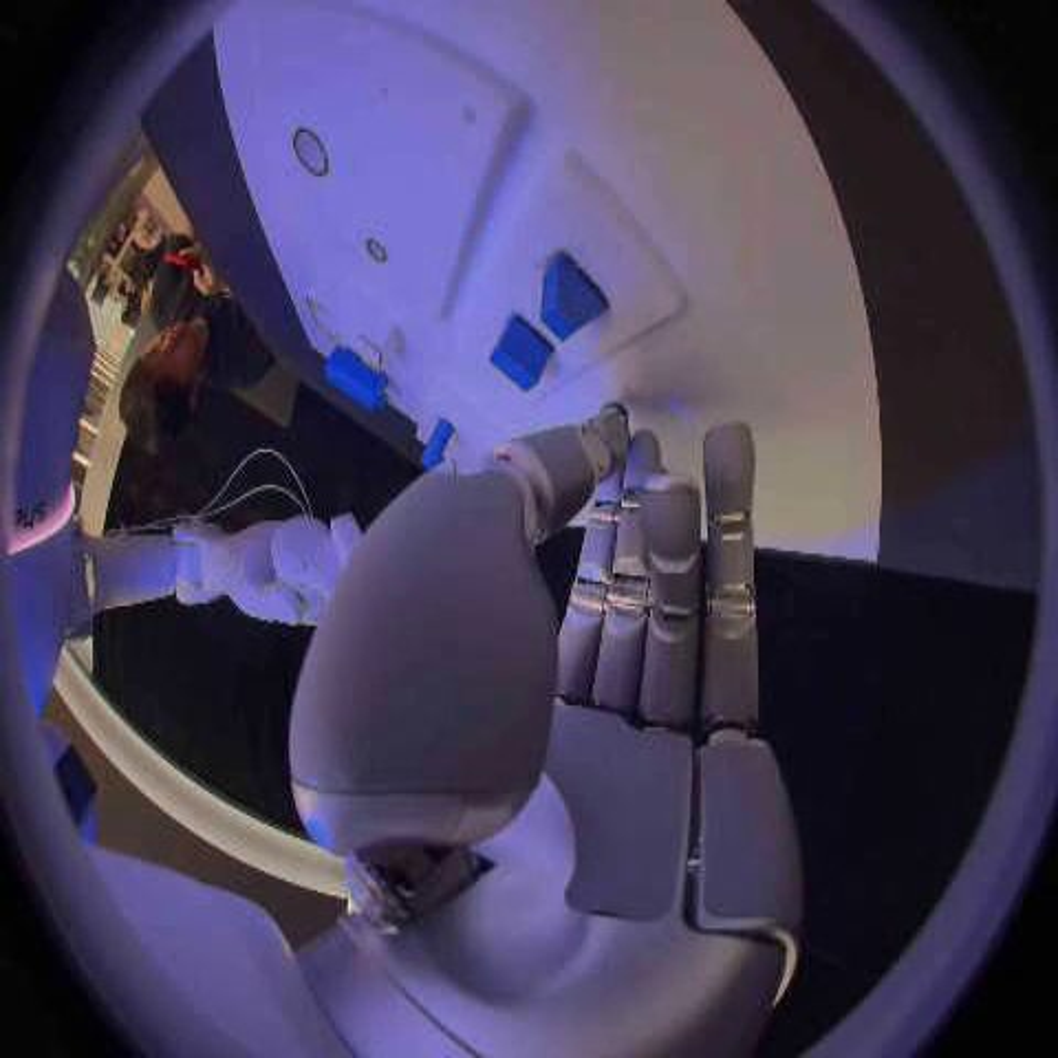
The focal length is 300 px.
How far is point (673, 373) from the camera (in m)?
0.11
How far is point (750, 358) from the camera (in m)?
0.08
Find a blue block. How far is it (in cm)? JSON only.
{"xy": [571, 298], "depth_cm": 8.2}
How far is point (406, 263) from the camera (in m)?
0.11
